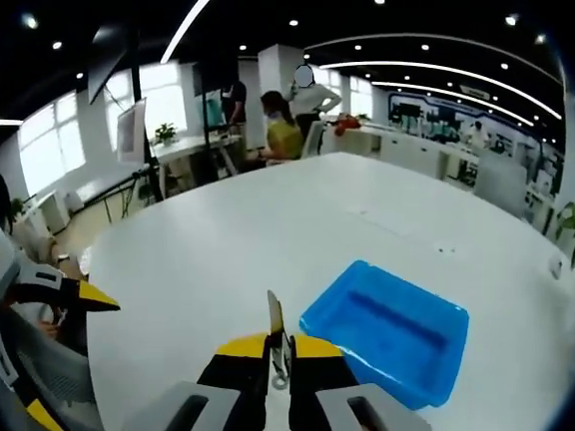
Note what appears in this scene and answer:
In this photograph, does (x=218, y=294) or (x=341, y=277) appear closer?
(x=341, y=277)

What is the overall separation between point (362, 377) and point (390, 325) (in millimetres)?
85

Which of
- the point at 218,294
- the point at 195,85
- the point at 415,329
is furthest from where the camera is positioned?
the point at 195,85

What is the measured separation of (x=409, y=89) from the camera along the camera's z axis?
461.8cm

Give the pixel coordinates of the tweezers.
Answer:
[273,321]

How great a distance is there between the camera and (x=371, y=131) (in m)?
2.648

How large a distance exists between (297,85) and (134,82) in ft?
6.156

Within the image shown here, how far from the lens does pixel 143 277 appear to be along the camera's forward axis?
0.289 m

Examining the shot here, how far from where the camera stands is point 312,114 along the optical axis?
6.752 ft

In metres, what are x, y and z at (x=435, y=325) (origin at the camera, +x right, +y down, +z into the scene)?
(0.181, 0.127, 0.181)

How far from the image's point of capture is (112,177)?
0.517 meters

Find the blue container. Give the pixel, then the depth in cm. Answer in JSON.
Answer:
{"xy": [385, 341], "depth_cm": 19.1}

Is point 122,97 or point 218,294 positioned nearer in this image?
point 218,294

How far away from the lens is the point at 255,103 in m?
4.261

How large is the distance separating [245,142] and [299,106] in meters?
0.745

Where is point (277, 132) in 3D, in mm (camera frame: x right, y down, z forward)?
(-77, -658, 1571)

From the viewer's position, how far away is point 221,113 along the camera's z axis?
1553 millimetres

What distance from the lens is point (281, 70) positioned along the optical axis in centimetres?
320.2

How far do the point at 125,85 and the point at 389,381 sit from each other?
4814mm
